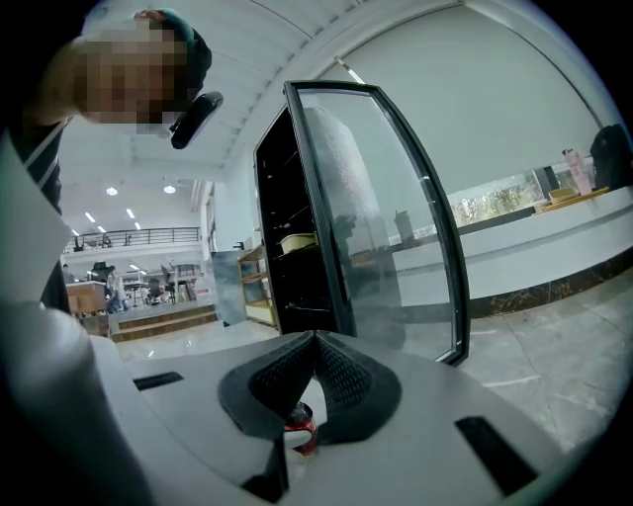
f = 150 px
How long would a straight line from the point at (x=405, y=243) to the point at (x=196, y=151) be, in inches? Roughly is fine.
Roughly 145in

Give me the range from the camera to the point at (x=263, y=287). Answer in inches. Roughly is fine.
Roughly 69in

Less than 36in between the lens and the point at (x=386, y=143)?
Yes

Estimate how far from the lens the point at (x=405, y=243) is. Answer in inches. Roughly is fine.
Roughly 15in

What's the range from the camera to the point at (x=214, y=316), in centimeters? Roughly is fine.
Roughly 170cm

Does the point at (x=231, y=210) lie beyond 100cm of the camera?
Yes

